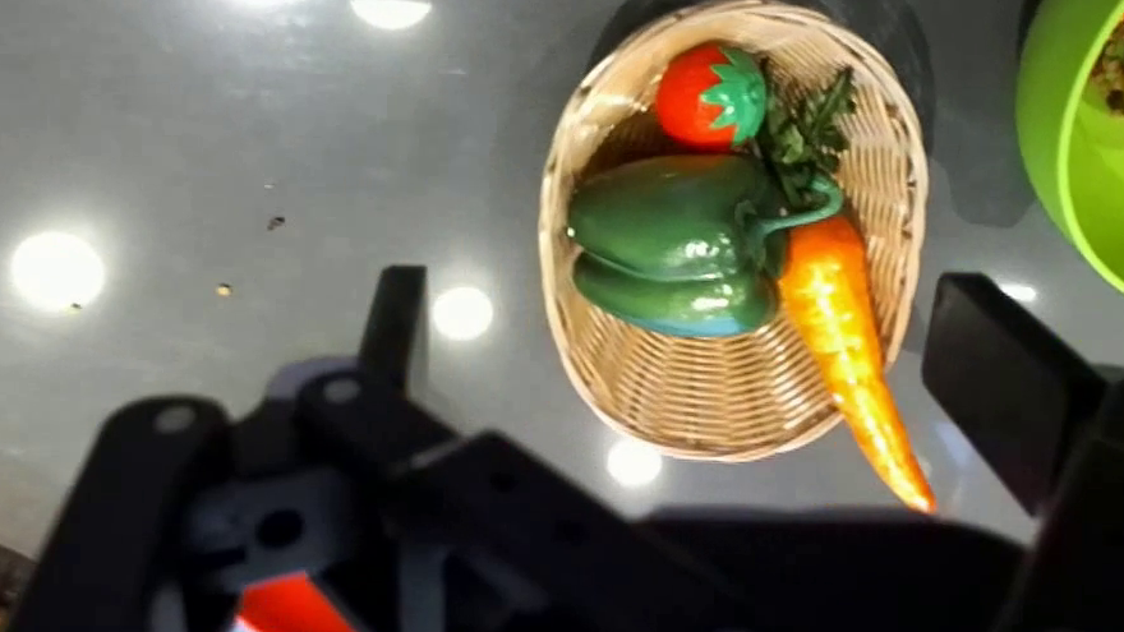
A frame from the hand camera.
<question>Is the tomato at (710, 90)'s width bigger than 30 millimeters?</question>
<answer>Yes</answer>
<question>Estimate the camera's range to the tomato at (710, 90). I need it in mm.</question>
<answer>Maybe 370 millimeters.</answer>
